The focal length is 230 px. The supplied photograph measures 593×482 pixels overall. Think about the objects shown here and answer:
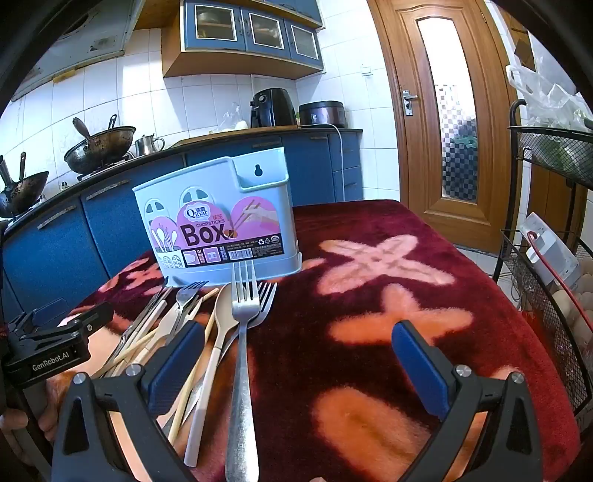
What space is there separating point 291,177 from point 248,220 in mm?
879

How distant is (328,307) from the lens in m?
0.185

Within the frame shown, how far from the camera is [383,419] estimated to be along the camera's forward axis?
0.091 metres

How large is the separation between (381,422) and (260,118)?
4.450 ft

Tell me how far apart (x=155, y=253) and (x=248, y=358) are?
0.198 meters

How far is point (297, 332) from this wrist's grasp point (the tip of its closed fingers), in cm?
4.0

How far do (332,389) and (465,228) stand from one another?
1.554 meters

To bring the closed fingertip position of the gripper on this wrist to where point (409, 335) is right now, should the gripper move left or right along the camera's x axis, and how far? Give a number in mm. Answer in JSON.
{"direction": "right", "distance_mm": 50}

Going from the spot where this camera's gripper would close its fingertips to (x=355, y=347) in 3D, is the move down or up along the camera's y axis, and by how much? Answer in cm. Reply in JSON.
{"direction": "down", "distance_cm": 2.4}

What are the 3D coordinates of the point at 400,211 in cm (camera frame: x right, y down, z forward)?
(19.8, -8.7, 40.1)

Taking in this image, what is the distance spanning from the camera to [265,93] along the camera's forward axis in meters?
1.021

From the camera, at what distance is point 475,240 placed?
1.164 m

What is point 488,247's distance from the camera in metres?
1.115

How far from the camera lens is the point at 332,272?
0.789 feet

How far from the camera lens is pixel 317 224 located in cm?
39.4

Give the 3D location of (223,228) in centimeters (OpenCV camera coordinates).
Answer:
(-7.8, -3.0, 23.0)

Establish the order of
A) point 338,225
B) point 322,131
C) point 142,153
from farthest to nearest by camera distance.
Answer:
point 322,131, point 142,153, point 338,225

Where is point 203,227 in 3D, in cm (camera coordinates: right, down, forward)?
(-10.0, -3.2, 22.8)

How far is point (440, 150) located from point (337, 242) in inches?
52.19

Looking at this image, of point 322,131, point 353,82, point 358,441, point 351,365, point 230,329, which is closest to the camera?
point 358,441

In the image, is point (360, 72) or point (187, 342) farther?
point (360, 72)

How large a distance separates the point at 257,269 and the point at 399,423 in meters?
0.208

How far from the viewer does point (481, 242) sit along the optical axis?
1.135 meters

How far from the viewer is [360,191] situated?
61.58 inches

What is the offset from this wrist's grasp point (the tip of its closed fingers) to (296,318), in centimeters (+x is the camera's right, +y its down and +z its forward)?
(-0.2, 1.3, 5.0)

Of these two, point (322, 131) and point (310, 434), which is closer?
point (310, 434)
